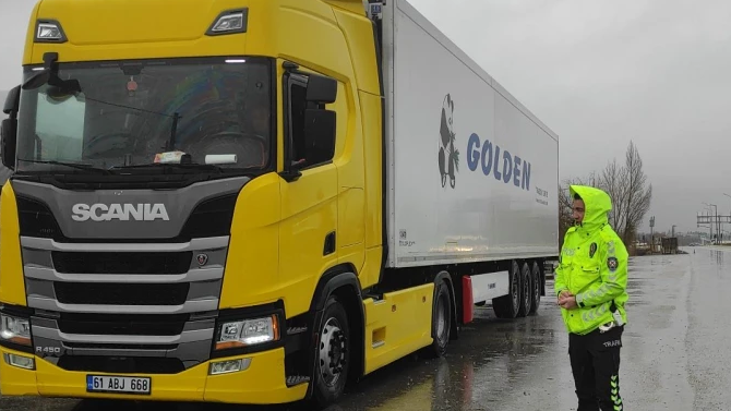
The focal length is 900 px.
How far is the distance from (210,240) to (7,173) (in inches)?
302

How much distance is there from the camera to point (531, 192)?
16.2 m

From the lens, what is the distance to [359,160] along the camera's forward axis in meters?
7.97

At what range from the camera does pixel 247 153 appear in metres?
6.58

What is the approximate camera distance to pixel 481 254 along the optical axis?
12.2 m

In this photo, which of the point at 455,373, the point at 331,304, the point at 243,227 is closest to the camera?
the point at 243,227

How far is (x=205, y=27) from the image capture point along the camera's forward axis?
690 centimetres

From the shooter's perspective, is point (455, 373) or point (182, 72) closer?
point (182, 72)

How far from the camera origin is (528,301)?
1629 cm

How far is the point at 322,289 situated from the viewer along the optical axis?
7220 millimetres

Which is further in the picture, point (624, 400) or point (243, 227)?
point (624, 400)

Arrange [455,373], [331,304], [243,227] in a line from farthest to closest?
[455,373]
[331,304]
[243,227]

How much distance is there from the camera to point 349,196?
7.72 meters

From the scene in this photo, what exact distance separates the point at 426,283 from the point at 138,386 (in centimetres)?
419

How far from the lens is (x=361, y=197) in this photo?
26.2 feet

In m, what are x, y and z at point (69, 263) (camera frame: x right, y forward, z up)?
(-2.10, 6.62, -0.41)

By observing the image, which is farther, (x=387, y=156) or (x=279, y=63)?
(x=387, y=156)

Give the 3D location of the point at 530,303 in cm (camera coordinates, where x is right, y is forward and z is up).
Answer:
(305, 1644, -181)

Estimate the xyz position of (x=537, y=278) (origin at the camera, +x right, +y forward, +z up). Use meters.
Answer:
(3.31, 17.16, -1.41)

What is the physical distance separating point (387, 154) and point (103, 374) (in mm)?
3334

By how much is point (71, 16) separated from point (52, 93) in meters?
0.65

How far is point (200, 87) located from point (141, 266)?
4.52 feet

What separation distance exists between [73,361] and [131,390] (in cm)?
49
